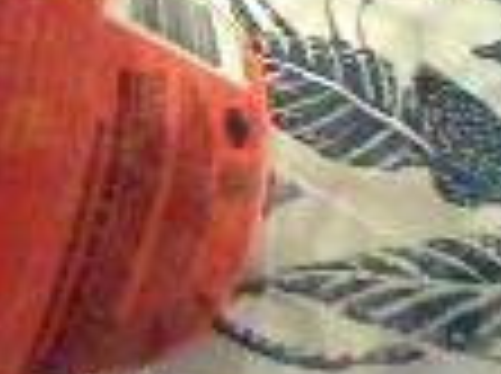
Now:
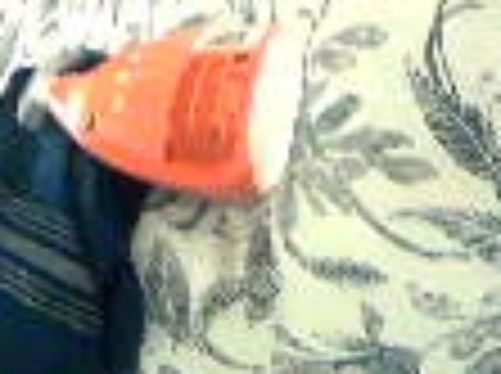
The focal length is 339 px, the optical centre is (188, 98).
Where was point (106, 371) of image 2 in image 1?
out of view
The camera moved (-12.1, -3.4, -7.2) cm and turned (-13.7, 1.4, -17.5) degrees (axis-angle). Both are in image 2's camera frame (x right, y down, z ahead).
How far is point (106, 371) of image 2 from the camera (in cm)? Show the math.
Match in image 1: out of view, so can't triangulate
Estimated depth ≈ 20.4 cm
